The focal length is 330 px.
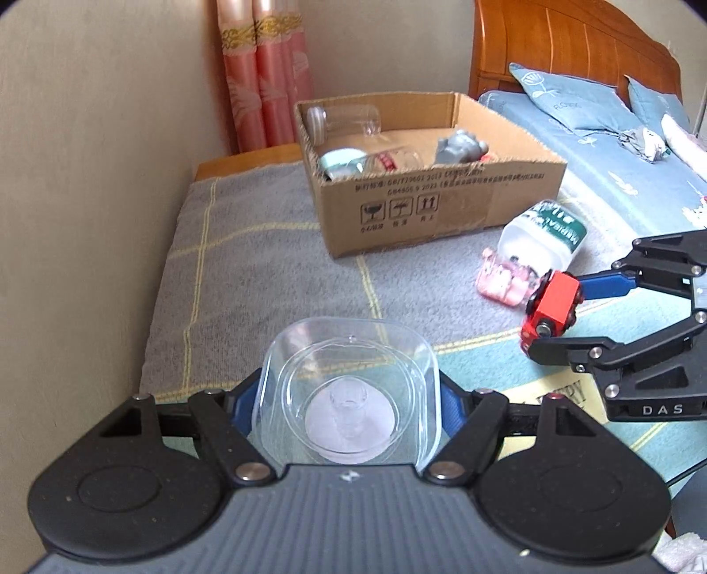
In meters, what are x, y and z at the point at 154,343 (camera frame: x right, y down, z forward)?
(-0.158, 0.038, 0.233)

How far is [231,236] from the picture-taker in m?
0.303

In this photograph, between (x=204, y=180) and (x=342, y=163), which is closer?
(x=342, y=163)

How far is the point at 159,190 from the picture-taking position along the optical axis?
312mm

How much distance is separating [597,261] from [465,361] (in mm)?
207

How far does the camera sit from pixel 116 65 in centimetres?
19.3

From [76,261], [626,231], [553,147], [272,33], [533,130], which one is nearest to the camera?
[76,261]

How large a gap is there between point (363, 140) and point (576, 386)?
0.383 metres

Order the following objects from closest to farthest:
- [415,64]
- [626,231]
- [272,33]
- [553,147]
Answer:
1. [626,231]
2. [272,33]
3. [553,147]
4. [415,64]

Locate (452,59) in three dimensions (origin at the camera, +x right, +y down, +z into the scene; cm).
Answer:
(44.6, -102.5, 110.8)

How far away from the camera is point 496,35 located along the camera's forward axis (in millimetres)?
887

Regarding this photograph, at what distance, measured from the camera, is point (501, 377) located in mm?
205

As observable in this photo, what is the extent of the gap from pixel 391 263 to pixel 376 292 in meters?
0.033

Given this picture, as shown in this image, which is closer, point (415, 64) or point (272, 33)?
point (272, 33)

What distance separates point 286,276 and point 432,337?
0.410 feet

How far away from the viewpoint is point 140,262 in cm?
26.2

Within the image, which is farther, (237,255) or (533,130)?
(533,130)

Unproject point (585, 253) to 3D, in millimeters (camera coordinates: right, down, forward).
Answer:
(249, -45, 281)

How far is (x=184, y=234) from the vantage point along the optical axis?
31.5 cm

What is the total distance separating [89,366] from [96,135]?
18.2 cm

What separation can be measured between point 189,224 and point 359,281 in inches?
7.98

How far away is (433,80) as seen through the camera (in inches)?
46.56

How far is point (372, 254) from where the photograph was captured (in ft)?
0.937
